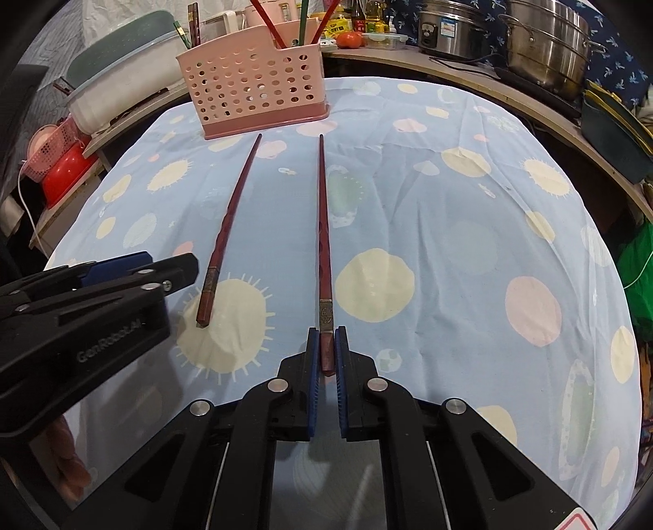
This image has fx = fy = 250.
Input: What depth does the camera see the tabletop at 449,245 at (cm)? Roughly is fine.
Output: About 15 centimeters.
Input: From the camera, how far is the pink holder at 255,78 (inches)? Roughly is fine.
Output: That's 9 inches.
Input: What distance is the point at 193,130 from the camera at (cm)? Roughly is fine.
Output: 34 centimeters or so.
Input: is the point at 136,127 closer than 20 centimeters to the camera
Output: No.
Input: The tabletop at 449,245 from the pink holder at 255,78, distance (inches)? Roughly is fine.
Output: Around 11 inches, point to point.
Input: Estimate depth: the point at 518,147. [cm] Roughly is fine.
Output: Roughly 22 centimeters.
